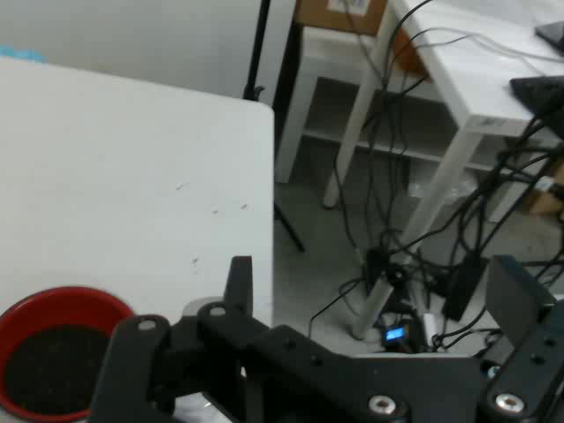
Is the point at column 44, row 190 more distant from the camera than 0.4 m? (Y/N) Y
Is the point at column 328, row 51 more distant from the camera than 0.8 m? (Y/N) Y
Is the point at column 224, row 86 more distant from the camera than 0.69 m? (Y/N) Y
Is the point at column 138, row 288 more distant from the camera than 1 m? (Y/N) N
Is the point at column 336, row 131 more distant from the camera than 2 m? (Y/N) N
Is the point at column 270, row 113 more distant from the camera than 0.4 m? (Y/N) Y
